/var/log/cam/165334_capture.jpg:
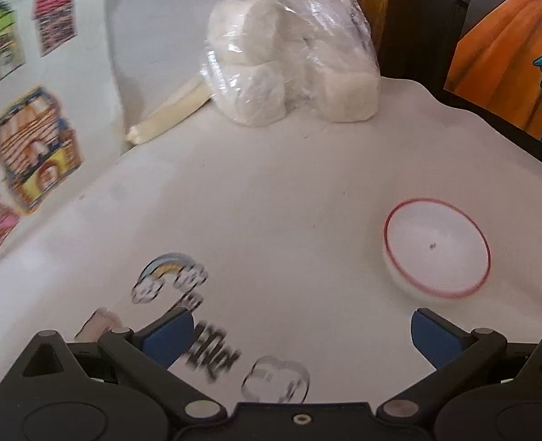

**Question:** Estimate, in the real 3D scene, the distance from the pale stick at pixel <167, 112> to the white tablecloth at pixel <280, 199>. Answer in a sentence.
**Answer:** From the pale stick at pixel <167, 112> to the white tablecloth at pixel <280, 199> it is 16.3 centimetres.

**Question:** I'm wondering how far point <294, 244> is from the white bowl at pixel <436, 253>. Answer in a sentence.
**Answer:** The estimated distance from point <294, 244> to the white bowl at pixel <436, 253> is 12.0 centimetres.

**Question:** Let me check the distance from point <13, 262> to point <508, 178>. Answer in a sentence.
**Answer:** The Euclidean distance from point <13, 262> to point <508, 178> measures 53.1 centimetres.

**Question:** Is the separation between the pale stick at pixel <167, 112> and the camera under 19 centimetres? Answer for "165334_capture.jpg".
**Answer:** no

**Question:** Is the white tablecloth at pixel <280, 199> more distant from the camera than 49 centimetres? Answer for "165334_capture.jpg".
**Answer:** no

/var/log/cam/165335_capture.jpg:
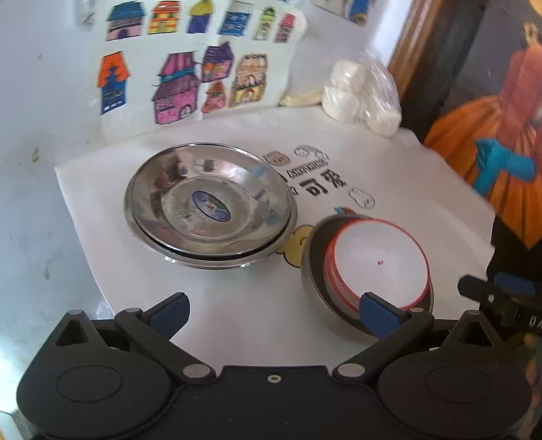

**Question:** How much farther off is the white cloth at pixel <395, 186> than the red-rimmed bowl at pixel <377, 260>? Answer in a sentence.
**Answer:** The additional distance from the camera to the white cloth at pixel <395, 186>, beyond the red-rimmed bowl at pixel <377, 260>, is 21.3 centimetres.

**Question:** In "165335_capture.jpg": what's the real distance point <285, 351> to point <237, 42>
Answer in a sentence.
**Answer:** Measured point to point, point <285, 351> and point <237, 42> are 41.4 centimetres apart.

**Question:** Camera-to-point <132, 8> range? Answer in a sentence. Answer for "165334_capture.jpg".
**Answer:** The range from the camera to point <132, 8> is 25.6 centimetres.

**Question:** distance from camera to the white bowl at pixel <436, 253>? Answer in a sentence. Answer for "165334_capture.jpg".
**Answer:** Measured from the camera, the white bowl at pixel <436, 253> is 25.8 centimetres away.

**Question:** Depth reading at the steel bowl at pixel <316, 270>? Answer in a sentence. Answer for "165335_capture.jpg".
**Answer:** Looking through the camera, the steel bowl at pixel <316, 270> is about 18.7 centimetres away.

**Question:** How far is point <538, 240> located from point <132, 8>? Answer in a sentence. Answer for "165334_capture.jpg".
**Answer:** The straight-line distance between point <538, 240> and point <132, 8> is 46.5 centimetres.

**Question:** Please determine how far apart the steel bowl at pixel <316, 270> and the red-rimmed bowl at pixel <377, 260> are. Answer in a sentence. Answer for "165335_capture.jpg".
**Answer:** Taking depth into account, the steel bowl at pixel <316, 270> and the red-rimmed bowl at pixel <377, 260> are 5.4 centimetres apart.

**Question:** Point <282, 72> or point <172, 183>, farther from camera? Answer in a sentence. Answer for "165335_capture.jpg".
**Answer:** Between point <282, 72> and point <172, 183>, the more distant from the lens is point <282, 72>.

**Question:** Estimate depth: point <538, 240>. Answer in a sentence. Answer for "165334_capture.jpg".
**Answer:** The camera is separated from point <538, 240> by 26.9 centimetres.

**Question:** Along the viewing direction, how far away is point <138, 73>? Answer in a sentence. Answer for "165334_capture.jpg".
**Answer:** The range from the camera to point <138, 73> is 30.6 centimetres.

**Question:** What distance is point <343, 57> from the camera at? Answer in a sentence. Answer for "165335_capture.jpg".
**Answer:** Measured from the camera, point <343, 57> is 55.2 centimetres away.

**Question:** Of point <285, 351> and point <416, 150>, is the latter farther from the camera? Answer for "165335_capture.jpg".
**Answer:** yes

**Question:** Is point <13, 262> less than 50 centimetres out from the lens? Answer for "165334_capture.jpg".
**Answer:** yes

